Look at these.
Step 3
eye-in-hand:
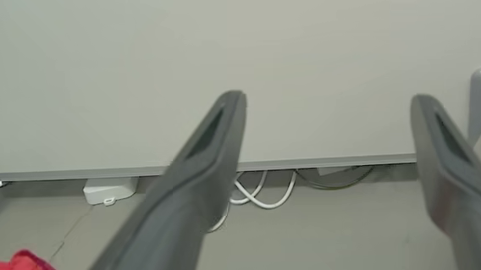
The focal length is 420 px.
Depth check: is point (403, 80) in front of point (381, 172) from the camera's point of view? Yes.
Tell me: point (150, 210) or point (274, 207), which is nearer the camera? Point (150, 210).
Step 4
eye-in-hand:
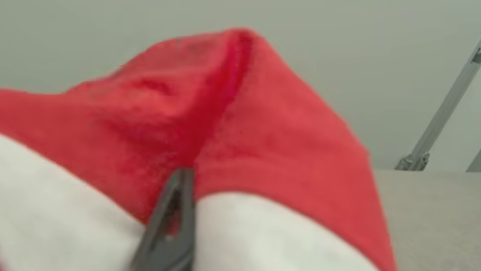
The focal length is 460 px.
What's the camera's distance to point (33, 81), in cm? About 55.4 centimeters.
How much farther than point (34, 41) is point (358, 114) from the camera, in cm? About 46.5 centimeters.
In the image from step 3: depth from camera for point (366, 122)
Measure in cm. About 69.4 centimeters.
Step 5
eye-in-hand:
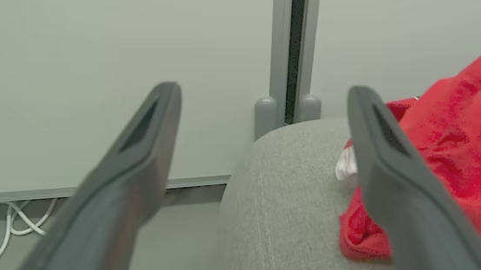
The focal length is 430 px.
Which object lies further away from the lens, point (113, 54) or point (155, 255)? Point (155, 255).
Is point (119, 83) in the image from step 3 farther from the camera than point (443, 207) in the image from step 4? Yes.
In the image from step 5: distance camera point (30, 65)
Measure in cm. About 66.5 centimeters.
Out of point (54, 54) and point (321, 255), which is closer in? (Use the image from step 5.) Point (321, 255).
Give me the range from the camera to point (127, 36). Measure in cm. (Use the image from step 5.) About 65.6 centimeters.
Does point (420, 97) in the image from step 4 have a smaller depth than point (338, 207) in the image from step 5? No.
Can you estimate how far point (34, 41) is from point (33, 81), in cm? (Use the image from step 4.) About 5.2 centimeters.
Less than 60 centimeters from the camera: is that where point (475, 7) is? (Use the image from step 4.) No.
